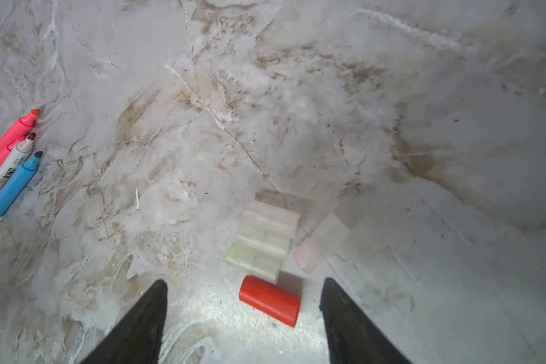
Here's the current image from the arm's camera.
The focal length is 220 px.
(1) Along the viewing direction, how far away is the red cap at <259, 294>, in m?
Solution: 0.144
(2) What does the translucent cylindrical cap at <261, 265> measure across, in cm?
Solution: 1.6
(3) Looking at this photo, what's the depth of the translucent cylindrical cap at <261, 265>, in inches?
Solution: 5.9
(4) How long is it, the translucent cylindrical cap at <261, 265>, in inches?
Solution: 1.5
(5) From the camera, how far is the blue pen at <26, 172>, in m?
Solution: 0.260
